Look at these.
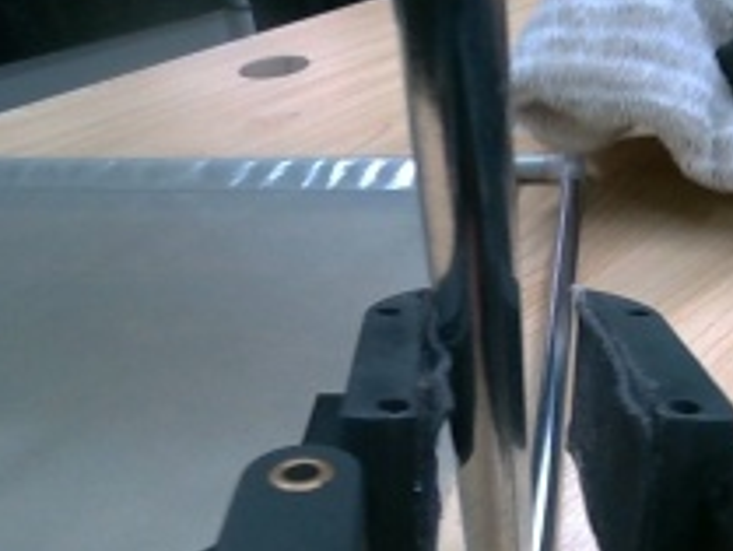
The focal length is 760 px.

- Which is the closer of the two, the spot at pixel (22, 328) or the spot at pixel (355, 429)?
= spot at pixel (355, 429)
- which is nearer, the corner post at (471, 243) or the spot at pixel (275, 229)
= corner post at (471, 243)
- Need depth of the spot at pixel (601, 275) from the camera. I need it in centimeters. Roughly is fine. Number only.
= 28
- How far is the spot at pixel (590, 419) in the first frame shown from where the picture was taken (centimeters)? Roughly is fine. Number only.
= 9
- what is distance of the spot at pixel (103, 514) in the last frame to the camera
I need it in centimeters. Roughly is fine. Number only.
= 22
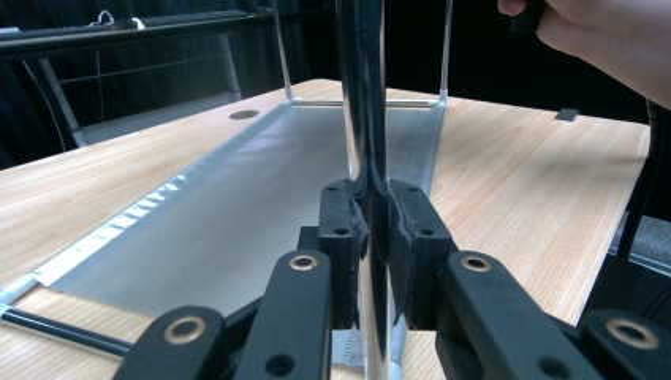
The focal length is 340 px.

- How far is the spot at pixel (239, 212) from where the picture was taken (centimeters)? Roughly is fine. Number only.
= 31
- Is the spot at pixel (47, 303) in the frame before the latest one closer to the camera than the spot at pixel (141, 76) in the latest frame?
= yes
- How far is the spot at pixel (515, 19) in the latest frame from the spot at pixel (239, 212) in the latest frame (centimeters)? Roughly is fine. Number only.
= 31
